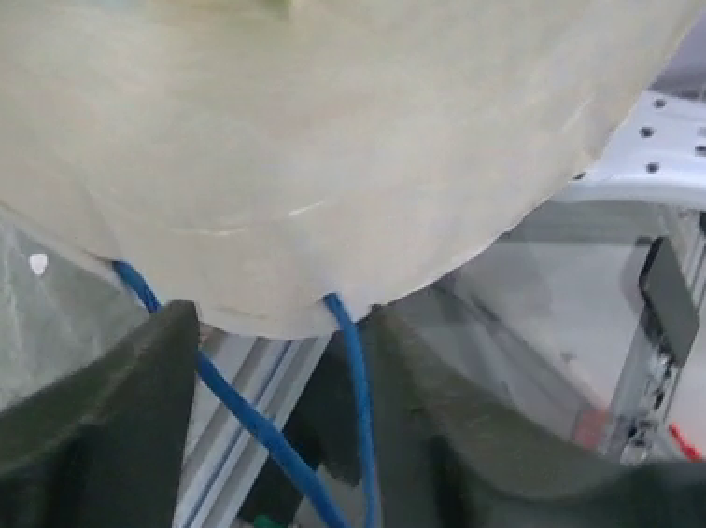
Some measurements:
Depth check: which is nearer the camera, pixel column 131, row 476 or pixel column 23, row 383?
Should be pixel column 131, row 476.
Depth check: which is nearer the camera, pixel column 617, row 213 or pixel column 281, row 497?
Should be pixel column 617, row 213.
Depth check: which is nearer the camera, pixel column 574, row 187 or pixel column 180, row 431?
Should be pixel column 180, row 431.
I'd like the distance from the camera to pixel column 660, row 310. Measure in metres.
Pixel column 660, row 310 sits about 0.788 m away.
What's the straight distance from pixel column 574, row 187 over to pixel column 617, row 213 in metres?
Roughly 0.484 m.
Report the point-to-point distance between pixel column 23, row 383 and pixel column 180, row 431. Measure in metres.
Roughly 0.258 m in a straight line.
